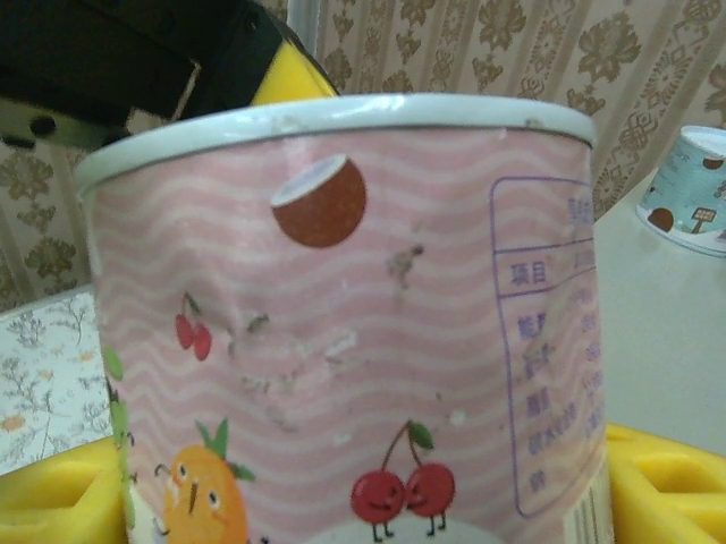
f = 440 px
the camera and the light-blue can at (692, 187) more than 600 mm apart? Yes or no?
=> no
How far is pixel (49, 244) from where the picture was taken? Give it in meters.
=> 0.669 m
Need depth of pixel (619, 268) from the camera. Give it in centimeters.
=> 26.3 cm
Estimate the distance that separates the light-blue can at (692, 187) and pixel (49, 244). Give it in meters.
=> 0.796 m
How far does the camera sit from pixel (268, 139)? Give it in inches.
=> 2.0 in
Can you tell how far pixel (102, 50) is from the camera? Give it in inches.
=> 4.1 in
